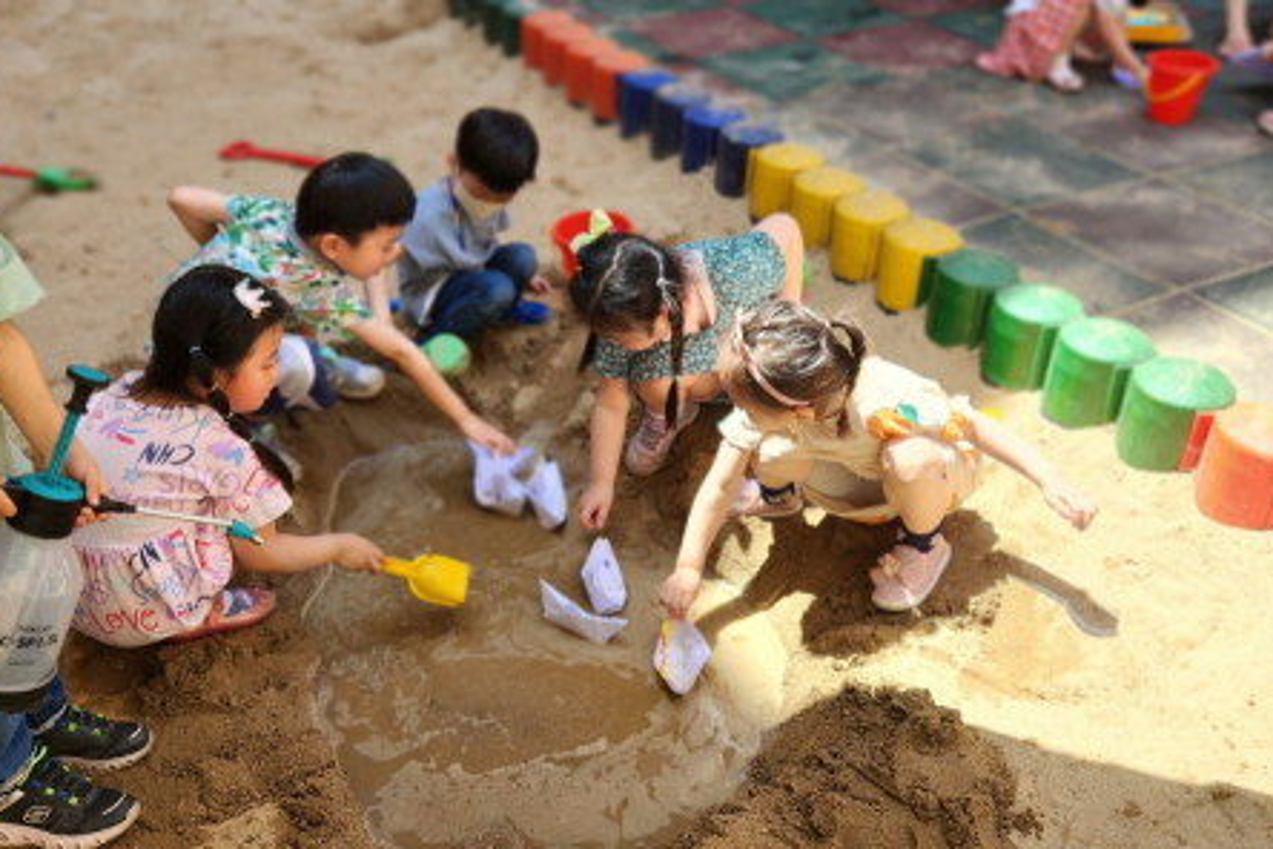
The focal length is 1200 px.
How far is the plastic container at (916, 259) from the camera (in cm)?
325.2
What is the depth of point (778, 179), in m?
3.709
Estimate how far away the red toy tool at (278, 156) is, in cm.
424.6
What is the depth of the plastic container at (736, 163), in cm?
386.4
